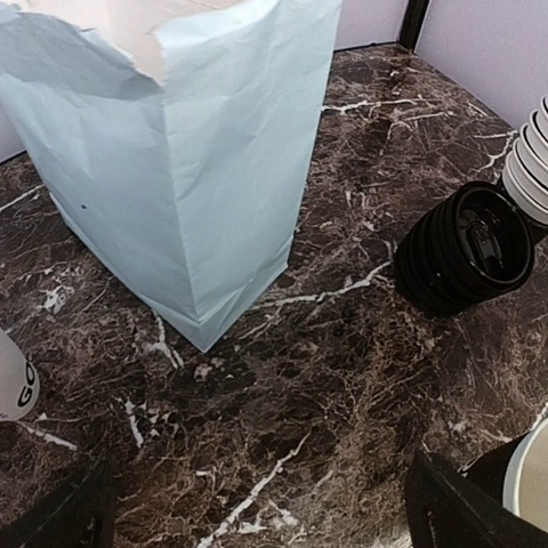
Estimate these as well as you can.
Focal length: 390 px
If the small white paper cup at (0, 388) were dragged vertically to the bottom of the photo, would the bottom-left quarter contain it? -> yes
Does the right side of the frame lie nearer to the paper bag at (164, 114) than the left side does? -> no
